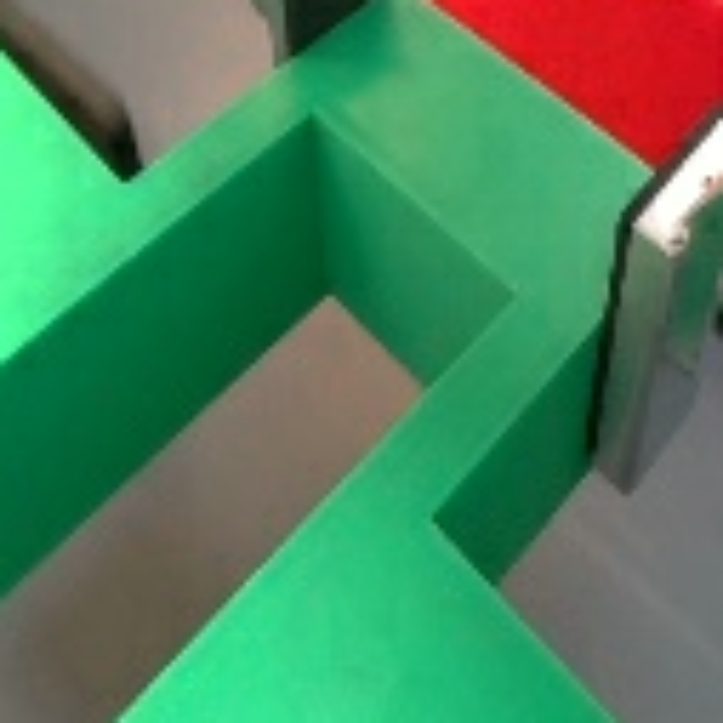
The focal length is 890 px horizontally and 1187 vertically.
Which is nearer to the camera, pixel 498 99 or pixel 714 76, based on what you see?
pixel 498 99

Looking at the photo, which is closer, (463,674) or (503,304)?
(463,674)

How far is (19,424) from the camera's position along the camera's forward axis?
0.134 m

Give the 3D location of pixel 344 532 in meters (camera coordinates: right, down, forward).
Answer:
(-0.002, 0.016, 0.110)

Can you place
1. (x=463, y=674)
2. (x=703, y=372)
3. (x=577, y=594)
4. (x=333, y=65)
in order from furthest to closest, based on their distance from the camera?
(x=703, y=372), (x=577, y=594), (x=333, y=65), (x=463, y=674)

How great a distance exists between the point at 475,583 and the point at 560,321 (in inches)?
1.34

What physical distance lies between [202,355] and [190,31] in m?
0.211

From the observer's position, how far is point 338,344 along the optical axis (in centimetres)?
25.9

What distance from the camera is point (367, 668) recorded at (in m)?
0.099

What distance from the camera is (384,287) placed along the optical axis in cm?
15.6

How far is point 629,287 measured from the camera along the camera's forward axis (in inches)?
4.60

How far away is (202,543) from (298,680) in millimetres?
135

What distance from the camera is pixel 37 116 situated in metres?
0.153

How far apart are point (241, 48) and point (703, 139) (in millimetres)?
243

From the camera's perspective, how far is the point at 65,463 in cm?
14.4

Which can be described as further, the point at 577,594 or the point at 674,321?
the point at 577,594

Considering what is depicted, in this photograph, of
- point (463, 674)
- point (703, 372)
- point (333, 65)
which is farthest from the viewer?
point (703, 372)

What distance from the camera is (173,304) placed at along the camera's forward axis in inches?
5.77

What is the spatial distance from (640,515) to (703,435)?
0.090 feet

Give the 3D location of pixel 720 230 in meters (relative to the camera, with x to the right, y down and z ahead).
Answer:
(0.045, -0.012, 0.111)

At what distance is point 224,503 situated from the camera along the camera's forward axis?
234mm

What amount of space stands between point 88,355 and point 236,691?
56 mm

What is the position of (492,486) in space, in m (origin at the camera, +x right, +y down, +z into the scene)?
(0.018, 0.013, 0.121)
